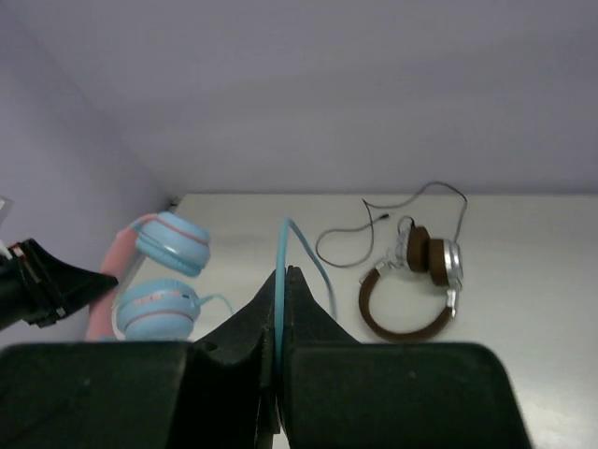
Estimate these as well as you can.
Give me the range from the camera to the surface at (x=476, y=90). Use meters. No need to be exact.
0.55 meters

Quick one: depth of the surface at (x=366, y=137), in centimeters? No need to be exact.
69 centimeters

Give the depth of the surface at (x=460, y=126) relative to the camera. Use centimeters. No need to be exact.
61 centimeters

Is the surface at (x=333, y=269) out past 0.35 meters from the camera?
Yes

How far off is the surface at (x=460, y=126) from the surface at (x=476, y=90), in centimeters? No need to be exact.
7 centimeters

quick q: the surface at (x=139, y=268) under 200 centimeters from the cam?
Yes

